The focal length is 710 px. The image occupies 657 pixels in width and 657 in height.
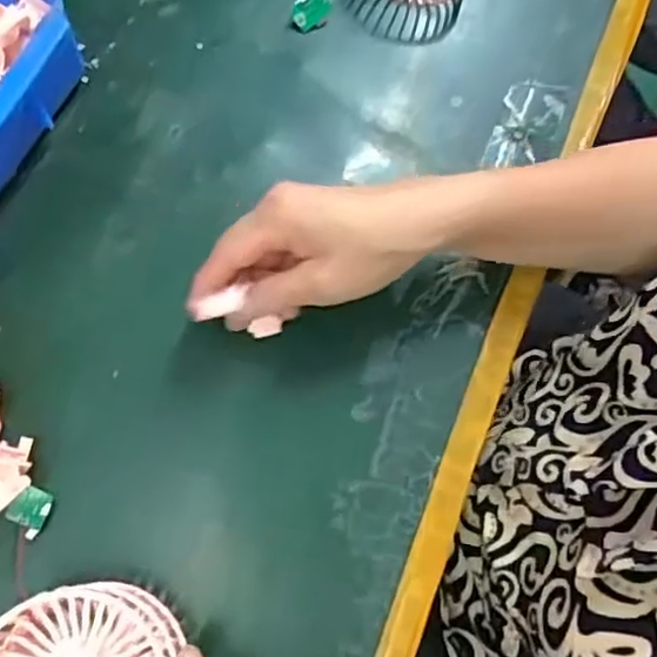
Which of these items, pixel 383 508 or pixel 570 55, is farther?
pixel 570 55

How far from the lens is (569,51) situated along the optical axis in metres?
0.526

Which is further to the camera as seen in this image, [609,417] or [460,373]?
[460,373]

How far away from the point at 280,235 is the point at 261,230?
0.010 meters

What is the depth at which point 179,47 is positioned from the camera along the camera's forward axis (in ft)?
1.588

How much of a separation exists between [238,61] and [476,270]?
225mm

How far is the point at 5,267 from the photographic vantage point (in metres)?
0.433

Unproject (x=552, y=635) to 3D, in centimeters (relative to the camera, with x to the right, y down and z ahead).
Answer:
(10.0, 13.7, 33.3)

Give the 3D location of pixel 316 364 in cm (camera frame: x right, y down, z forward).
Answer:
(-0.8, 2.3, 45.7)

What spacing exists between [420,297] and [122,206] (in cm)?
20.5

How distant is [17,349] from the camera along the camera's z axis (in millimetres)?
429

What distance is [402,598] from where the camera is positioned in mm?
419

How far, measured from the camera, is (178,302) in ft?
1.477

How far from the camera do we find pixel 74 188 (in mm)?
453

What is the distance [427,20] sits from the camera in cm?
51.9

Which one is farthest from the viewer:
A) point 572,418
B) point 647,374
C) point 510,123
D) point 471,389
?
point 510,123

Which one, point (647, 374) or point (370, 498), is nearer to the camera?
point (647, 374)

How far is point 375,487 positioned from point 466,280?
146mm

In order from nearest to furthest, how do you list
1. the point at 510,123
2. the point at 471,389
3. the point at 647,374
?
the point at 647,374 < the point at 471,389 < the point at 510,123

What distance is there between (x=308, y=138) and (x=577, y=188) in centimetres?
18.1

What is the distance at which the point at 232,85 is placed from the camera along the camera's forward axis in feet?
1.609

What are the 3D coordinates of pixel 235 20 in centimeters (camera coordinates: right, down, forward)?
(-6.8, -22.5, 49.8)

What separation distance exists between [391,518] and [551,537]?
0.288 ft
